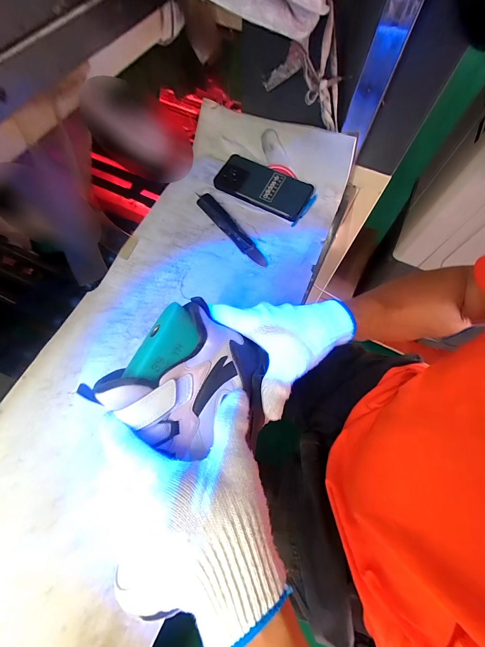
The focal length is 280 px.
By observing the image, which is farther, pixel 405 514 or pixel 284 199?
pixel 284 199

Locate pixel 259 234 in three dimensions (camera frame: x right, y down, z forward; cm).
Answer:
(3.0, -15.0, 47.4)

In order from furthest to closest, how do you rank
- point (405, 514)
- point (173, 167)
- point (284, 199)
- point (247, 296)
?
point (173, 167) → point (284, 199) → point (247, 296) → point (405, 514)

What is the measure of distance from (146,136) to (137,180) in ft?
0.310

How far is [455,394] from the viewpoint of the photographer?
296 mm

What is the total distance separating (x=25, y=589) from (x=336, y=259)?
77.7 cm

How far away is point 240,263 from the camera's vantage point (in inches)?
17.83

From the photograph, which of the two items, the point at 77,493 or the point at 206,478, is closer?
the point at 206,478

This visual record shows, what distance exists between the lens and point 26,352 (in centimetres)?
42.3

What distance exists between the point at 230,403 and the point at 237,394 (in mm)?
11

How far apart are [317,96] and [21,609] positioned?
0.690m

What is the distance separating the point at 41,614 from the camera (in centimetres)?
28.1

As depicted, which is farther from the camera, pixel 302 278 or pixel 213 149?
pixel 213 149

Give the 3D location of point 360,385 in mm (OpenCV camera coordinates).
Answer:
(205, 107, 489)

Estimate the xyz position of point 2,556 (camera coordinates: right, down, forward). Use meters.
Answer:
(-0.258, 0.250, 0.300)

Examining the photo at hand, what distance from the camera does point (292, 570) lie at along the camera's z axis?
399 millimetres

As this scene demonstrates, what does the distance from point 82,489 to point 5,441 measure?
0.117m

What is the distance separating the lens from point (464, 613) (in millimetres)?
194

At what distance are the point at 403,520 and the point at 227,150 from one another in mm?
603

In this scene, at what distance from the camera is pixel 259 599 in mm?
178

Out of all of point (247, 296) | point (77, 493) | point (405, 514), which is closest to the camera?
point (405, 514)

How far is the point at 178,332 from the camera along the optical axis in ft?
0.903

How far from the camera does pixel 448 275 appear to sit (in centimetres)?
38.8
